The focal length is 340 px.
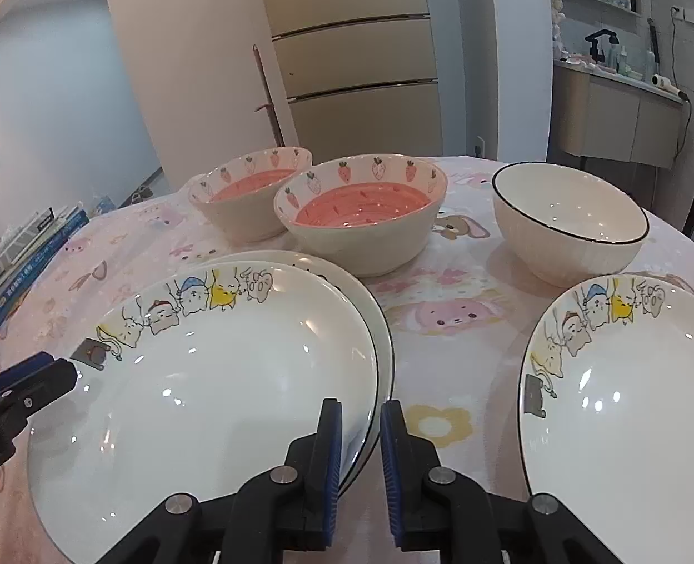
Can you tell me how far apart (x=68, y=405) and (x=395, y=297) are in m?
0.226

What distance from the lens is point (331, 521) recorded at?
0.210 ft

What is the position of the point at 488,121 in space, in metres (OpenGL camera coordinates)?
(0.584, 0.697, -1.247)

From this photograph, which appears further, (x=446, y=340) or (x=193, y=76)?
(x=193, y=76)

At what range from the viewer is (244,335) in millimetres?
195

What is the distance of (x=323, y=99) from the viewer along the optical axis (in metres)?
1.059

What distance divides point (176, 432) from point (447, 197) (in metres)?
0.303

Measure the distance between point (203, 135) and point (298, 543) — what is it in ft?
6.196

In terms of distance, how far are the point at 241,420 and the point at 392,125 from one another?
1162 millimetres

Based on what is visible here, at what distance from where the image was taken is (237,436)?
153 mm

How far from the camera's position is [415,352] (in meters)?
0.188

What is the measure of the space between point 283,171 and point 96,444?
0.303 m

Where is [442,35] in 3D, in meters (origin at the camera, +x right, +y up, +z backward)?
(0.433, 1.193, -1.273)

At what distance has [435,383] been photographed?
17.1 cm

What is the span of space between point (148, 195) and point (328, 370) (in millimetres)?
3393

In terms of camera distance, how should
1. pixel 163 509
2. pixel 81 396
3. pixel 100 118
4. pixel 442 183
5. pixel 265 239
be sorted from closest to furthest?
pixel 163 509
pixel 81 396
pixel 442 183
pixel 265 239
pixel 100 118

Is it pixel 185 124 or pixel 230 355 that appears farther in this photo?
pixel 185 124

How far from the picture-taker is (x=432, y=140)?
1146 millimetres

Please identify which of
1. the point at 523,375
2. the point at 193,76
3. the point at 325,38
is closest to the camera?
the point at 523,375

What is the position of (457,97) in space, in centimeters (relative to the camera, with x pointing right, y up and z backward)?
(54.1, 94.5, -147.9)

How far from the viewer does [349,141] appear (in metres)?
1.164

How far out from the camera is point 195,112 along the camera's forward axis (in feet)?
4.868

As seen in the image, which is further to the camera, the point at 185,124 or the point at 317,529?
the point at 185,124
